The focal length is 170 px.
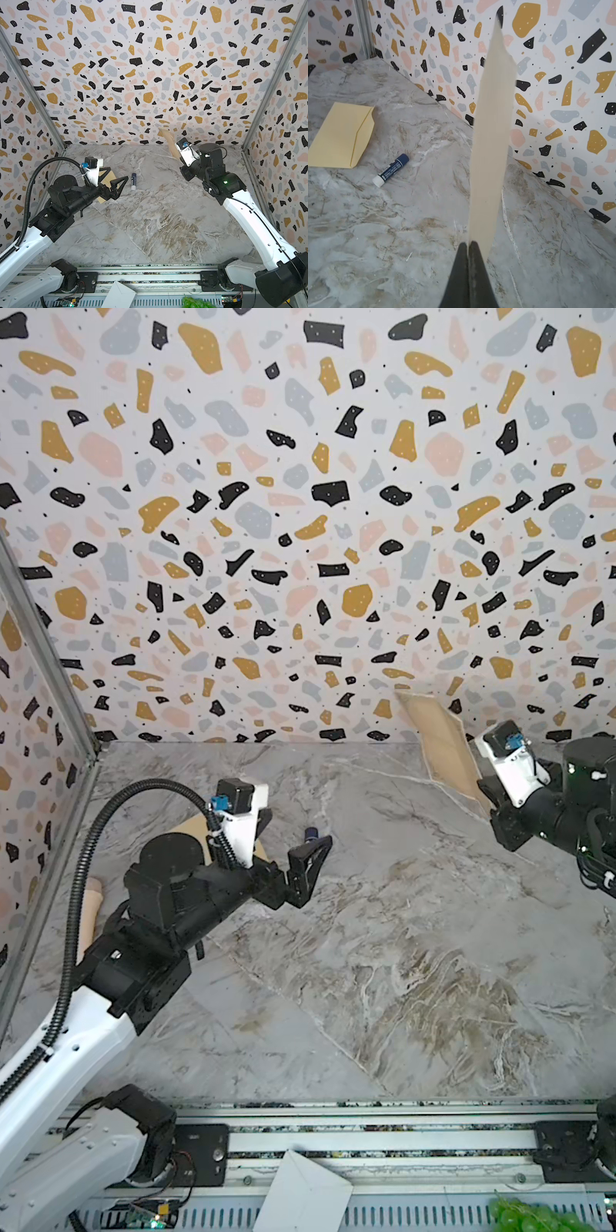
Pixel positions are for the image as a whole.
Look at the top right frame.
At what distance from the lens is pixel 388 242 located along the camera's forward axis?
1.220 feet

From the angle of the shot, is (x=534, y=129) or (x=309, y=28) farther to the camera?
(x=309, y=28)

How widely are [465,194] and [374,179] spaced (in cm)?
22.5

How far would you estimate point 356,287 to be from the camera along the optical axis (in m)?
0.322

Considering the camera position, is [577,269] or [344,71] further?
[344,71]

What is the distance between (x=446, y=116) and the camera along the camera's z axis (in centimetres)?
62.6

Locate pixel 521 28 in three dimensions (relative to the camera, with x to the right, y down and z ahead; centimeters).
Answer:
(14.0, -27.3, 39.4)

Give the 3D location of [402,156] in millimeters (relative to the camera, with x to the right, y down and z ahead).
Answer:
(-156, 7, 468)

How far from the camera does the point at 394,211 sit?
40.8 centimetres

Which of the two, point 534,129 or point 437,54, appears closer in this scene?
point 534,129

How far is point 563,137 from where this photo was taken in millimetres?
469

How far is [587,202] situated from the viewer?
524 mm

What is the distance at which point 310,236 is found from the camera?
35.1 centimetres

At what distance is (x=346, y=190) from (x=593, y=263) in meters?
0.636

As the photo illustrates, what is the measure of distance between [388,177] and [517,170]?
0.380 metres

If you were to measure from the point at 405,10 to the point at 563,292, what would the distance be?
33.46 inches

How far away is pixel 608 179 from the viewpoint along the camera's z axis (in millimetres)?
452
